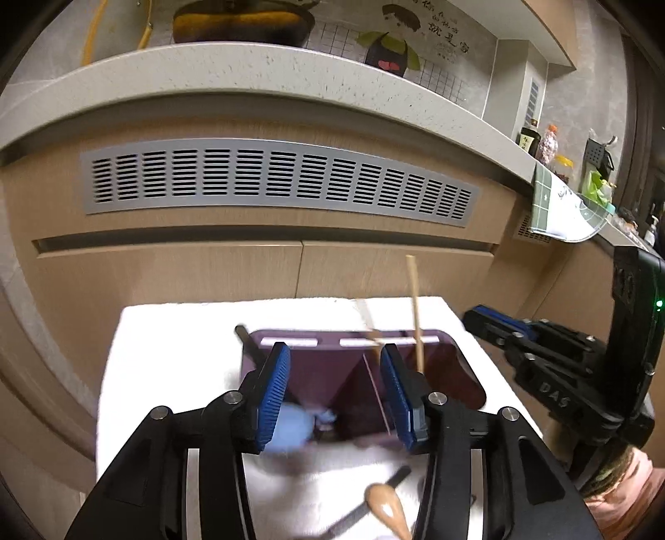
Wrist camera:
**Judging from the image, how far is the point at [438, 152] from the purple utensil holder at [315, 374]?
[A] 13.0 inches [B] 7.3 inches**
[A] 13.0 inches

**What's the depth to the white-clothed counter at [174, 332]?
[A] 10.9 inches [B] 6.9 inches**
[A] 10.9 inches

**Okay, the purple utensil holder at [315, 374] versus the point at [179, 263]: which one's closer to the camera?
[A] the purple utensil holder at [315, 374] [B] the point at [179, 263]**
[A] the purple utensil holder at [315, 374]

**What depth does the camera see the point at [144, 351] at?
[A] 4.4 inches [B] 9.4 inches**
[B] 9.4 inches

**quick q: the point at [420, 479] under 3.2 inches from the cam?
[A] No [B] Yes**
[A] No

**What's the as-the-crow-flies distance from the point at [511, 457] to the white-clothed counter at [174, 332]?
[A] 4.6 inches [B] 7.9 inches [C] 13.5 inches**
[C] 13.5 inches

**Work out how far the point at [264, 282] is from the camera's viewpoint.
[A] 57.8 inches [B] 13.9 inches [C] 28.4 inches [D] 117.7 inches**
[B] 13.9 inches

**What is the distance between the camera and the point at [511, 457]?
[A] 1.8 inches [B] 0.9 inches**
[A] 1.8 inches

